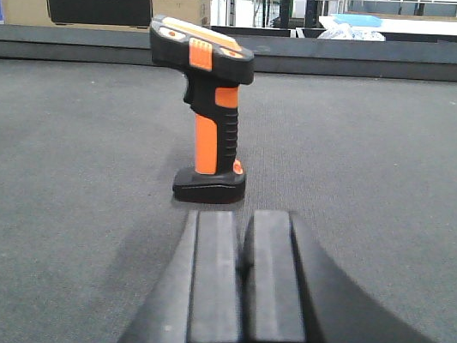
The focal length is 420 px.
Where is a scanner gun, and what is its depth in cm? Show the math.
Position in the image: (207, 111)
Endpoints: (201, 27), (201, 202)
Apparent size = 202 - 27 = 175 px
Real size ≈ 18.0 cm
Distance from the camera = focal length * real size / apparent size = 420 * 18.0 / 175 = 43.2 cm
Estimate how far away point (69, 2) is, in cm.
101.0
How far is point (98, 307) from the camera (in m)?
0.307
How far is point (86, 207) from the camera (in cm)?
43.0
